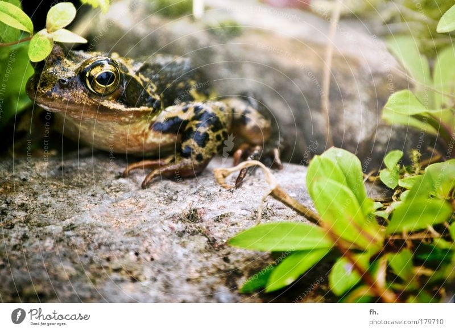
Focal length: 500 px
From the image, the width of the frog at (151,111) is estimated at 3.2 cm.
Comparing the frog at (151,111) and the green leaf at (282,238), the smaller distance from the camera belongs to the green leaf.
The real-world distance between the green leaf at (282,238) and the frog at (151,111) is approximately 4.6 cm.
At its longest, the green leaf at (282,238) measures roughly 1.9 cm.
